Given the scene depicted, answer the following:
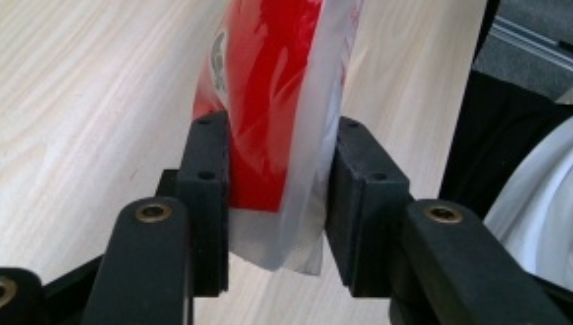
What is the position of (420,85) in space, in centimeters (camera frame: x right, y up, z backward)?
(10.0, 5.8, -33.1)

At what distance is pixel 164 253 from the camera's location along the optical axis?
65 millimetres

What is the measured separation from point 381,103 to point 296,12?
24.3 cm

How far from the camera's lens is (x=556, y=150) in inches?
15.74

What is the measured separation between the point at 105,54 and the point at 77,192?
10.2cm

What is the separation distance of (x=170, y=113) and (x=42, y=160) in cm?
8.3

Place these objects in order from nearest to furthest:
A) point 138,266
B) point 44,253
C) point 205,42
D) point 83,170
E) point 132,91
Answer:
point 138,266
point 44,253
point 83,170
point 132,91
point 205,42

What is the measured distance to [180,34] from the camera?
1.000 ft

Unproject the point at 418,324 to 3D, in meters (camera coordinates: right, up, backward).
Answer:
(0.022, -0.027, -0.076)

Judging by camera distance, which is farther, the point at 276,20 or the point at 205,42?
the point at 205,42

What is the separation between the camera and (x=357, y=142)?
0.325 feet

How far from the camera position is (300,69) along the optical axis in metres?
0.085

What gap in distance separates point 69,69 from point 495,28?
1306mm

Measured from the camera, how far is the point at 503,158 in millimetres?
403

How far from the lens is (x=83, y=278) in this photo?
0.068 m

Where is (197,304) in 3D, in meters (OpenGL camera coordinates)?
(-0.048, -0.077, -0.230)

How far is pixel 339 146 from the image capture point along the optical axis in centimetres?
9.7

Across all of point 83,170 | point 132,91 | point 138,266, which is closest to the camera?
point 138,266

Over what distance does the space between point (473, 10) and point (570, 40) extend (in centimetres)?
119.9

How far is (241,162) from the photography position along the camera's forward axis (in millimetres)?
94

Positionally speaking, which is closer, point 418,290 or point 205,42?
point 418,290

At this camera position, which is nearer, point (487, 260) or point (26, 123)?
point (487, 260)

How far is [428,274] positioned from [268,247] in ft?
0.128
